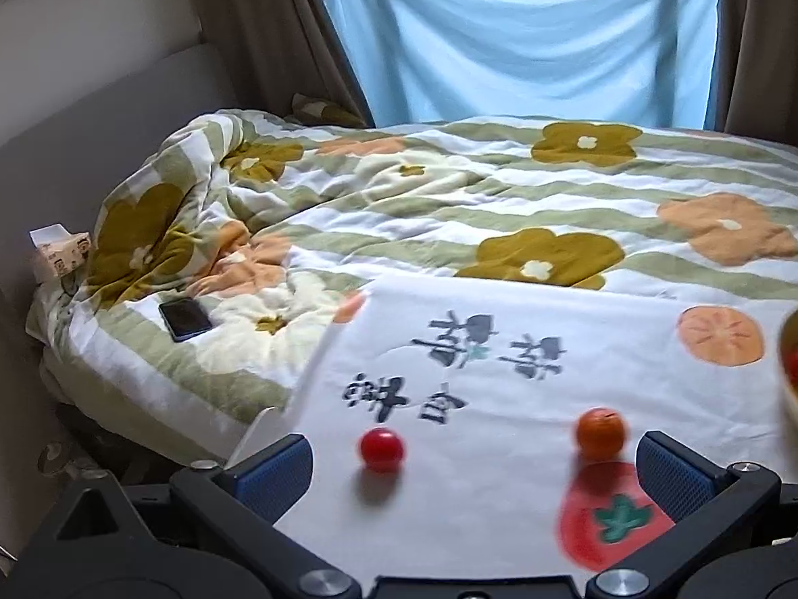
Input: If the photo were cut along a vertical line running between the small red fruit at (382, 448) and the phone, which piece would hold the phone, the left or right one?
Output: Left.
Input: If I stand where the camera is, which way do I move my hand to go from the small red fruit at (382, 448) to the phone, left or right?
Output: Left.
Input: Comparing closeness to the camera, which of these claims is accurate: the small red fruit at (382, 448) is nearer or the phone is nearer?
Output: The small red fruit is nearer.
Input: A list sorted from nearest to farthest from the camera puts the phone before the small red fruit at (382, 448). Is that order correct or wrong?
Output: Wrong.
